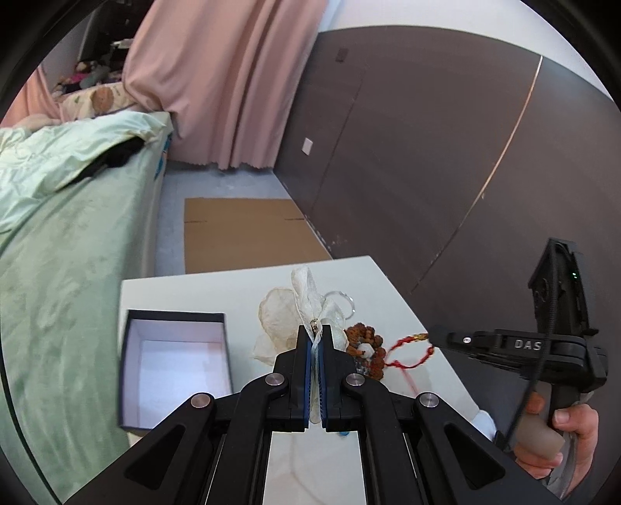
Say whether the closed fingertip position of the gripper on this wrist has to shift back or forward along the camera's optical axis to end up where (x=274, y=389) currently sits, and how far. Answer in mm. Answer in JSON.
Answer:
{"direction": "back", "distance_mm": 58}

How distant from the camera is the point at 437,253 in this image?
2.234 ft

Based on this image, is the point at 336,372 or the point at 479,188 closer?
the point at 336,372

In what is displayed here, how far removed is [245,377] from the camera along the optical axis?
0.768 feet

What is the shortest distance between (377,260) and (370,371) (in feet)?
2.27

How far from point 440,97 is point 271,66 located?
3.531ft

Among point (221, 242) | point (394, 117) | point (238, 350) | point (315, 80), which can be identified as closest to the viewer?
point (238, 350)

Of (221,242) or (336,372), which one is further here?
(221,242)

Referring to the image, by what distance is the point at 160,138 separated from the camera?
28.34 inches

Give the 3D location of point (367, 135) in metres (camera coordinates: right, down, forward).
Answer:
(0.232, -0.566, 0.874)

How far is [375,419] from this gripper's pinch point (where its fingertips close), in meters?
0.08

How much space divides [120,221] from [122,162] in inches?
11.73

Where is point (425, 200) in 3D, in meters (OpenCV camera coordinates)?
(0.368, -0.227, 0.698)

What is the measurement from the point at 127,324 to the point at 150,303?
3.38 inches

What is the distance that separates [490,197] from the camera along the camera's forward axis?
1.651 ft

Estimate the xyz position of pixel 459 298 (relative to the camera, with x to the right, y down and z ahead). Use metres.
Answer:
(0.443, 0.084, 0.622)

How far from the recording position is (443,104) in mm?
554

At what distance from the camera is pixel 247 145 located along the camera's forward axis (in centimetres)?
142.7

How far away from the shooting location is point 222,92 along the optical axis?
3.551 feet

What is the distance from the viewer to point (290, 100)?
4.282ft

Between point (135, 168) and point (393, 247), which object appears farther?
point (393, 247)

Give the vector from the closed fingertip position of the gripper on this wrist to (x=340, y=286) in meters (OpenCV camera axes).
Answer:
(0.045, -0.008, 0.253)

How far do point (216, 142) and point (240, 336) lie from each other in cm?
149.7

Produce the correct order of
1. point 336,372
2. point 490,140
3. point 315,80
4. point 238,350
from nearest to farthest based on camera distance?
point 336,372
point 238,350
point 490,140
point 315,80

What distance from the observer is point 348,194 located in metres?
1.03

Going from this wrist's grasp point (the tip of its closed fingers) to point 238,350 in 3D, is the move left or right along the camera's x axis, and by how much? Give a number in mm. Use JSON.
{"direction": "left", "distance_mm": 84}

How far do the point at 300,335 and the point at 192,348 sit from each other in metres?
0.19
